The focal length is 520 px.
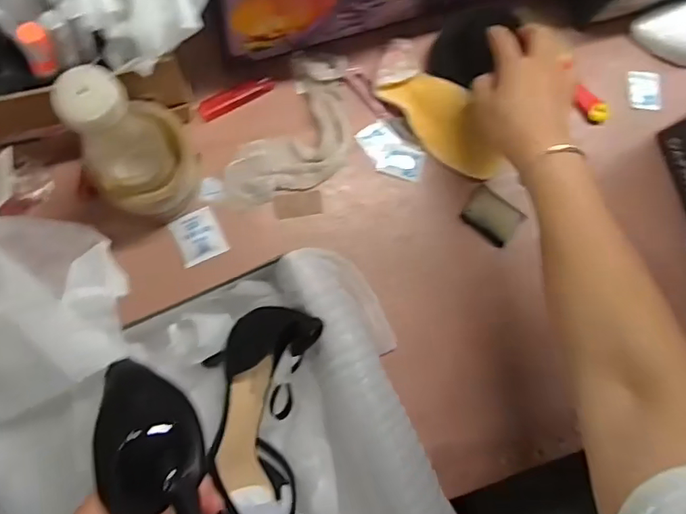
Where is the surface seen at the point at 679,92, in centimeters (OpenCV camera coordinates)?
(38.9, -19.0, 62.4)

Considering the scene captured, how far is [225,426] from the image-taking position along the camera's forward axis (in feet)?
1.391

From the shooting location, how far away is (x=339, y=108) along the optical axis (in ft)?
1.776

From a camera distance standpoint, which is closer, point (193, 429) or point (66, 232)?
point (193, 429)

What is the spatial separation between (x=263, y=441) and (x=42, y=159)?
33.4cm

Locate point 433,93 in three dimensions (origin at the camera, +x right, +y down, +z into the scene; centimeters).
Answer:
(9.1, -16.6, 54.1)

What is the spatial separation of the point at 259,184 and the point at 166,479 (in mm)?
323

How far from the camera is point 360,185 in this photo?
0.551 m

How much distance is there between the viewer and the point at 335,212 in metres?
0.533

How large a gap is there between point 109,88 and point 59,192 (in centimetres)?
21.1

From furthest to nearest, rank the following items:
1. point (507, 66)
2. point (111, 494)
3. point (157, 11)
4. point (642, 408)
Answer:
point (507, 66) > point (157, 11) > point (642, 408) > point (111, 494)

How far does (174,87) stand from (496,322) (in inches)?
15.40

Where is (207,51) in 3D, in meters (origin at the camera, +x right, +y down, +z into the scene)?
(-0.138, -0.207, 0.529)

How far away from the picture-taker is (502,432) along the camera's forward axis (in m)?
0.531

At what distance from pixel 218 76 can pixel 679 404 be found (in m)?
0.492

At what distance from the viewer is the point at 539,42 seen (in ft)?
1.569

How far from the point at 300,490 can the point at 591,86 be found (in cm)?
54.8

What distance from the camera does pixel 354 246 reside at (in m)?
0.543

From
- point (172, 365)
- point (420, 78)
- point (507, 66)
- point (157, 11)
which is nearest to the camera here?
point (157, 11)

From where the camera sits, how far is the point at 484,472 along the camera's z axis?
514mm

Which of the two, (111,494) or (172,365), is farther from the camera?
(172,365)

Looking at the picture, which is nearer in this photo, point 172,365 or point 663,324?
point 663,324

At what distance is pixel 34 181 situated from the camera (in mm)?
481
